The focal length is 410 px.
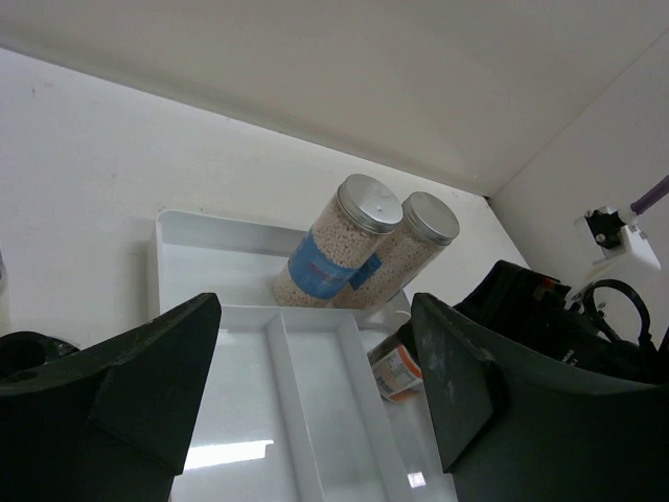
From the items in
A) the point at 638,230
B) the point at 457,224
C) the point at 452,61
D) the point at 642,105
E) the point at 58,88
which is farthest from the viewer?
the point at 642,105

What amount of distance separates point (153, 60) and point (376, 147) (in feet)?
1.272

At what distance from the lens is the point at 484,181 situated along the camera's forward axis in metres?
0.890

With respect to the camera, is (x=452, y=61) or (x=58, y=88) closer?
(x=58, y=88)

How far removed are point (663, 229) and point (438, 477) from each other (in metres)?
0.588

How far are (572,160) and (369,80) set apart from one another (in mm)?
461

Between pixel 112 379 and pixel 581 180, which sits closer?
pixel 112 379

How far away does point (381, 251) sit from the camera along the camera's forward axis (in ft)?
1.279

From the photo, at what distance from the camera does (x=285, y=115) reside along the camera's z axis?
25.38 inches

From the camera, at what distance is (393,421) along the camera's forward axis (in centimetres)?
39.1

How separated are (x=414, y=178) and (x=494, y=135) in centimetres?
18.2

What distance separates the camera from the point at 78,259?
13.34 inches

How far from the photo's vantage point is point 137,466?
0.288 feet

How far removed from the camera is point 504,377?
75mm

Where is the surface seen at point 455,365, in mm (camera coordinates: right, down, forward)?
(32, 27, 101)

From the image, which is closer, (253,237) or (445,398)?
(445,398)

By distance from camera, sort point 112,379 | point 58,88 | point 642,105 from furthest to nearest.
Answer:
1. point 642,105
2. point 58,88
3. point 112,379

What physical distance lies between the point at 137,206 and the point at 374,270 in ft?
0.800

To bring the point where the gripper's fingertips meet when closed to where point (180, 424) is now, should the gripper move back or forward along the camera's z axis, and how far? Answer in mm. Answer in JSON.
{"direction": "back", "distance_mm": 37}

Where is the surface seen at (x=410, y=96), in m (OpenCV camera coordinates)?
(0.138, -0.264, 0.669)

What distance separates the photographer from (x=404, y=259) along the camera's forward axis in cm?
38.0

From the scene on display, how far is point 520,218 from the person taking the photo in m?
0.882

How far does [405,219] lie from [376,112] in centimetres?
37.8

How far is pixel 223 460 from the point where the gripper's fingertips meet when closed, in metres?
0.209

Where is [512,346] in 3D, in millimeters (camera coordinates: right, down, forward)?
(42, 20, 92)

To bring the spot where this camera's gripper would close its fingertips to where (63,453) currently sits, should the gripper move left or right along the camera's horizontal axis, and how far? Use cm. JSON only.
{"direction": "left", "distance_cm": 3.7}

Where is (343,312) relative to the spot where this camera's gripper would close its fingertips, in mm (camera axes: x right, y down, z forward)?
(21, 38, 254)
